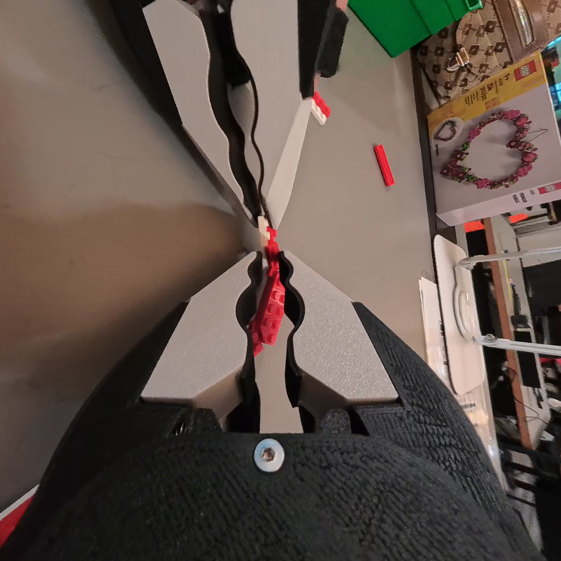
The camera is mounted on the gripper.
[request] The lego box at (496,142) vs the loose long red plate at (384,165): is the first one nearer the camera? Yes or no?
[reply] no
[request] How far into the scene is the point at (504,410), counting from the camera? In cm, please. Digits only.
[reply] 127
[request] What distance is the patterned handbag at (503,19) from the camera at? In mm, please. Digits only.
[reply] 415
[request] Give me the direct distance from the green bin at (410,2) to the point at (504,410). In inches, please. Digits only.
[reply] 64
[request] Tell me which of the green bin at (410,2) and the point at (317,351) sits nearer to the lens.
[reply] point at (317,351)
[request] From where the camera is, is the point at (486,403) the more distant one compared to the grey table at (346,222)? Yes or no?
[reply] yes
